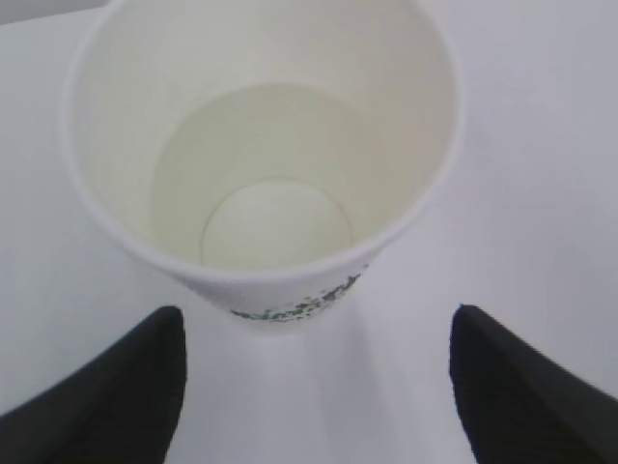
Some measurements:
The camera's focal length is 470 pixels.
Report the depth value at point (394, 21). Looks like 12.4 cm.
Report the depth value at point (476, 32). Looks like 27.6 cm.
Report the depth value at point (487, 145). Looks like 24.1 cm.
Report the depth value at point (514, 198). Looks like 22.7 cm.
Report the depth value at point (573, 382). Looks like 8.1 cm.
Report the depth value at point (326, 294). Looks like 12.1 cm.
